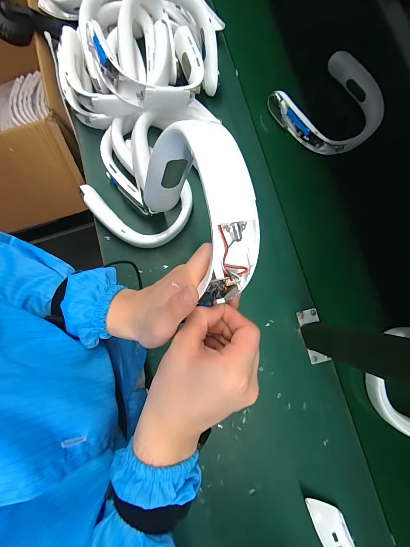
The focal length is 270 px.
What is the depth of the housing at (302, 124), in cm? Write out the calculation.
Endpoints: (290, 134), (375, 80)
Actual span ≈ 22.2 cm
Apparent span = √((375 - 290)² + (134 - 80)²) = 101 px
Depth = focal length × actual span / apparent span = 270 × 22.2 / 101 = 59.3 cm
